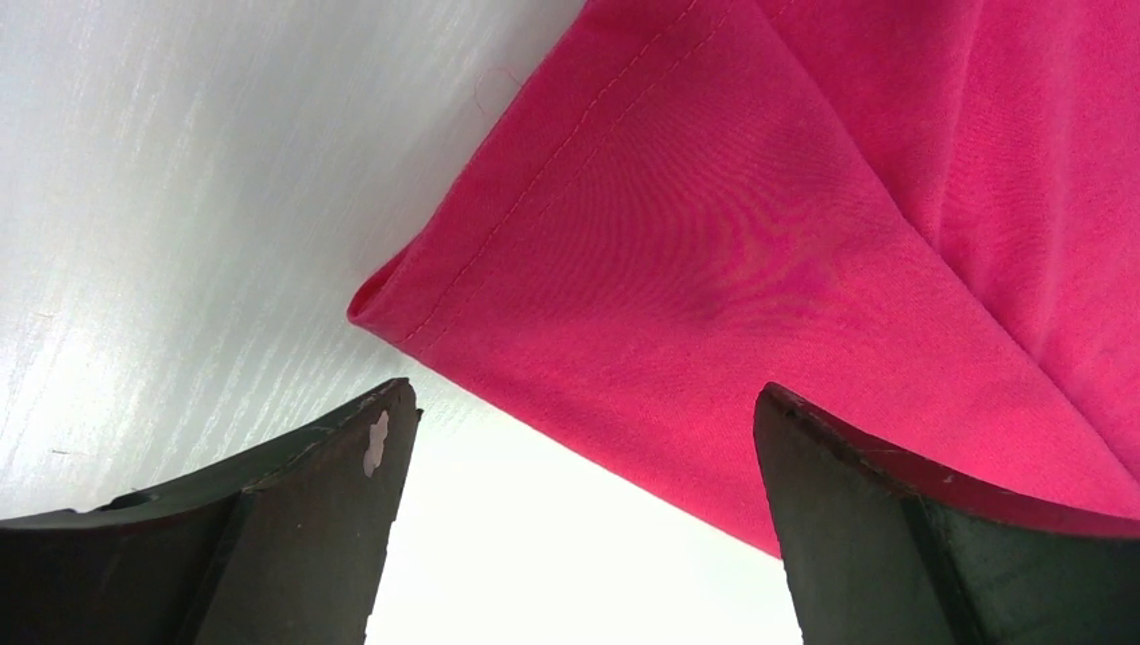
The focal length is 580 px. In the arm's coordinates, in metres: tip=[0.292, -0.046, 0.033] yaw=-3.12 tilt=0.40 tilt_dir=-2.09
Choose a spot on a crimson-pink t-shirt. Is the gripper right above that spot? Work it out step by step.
Crimson-pink t-shirt: pixel (797, 194)
Going straight down, the gripper lands at: (566, 359)
Offset right in the picture ~ 0.061 m
Offset up in the picture ~ 0.045 m
Picture right, in the arm's axes = (cos(yaw), sin(yaw)) = (cos(-3.12), sin(-3.12)) = (-1.000, -0.022)
Picture up, in the arm's axes = (-sin(yaw), cos(yaw)) = (0.022, -1.000)
Move = offset right * picture right + offset up * picture up = 0.061 * (-1.000, -0.022) + 0.045 * (0.022, -1.000) = (-0.060, -0.046) m
New position = tip + move = (0.292, -0.046) + (-0.060, -0.046) = (0.232, -0.092) m
Distance to move = sqrt((-0.060)**2 + (-0.046)**2) = 0.076 m
Lined up (within 0.02 m)? 0.076 >= 0.02, so no
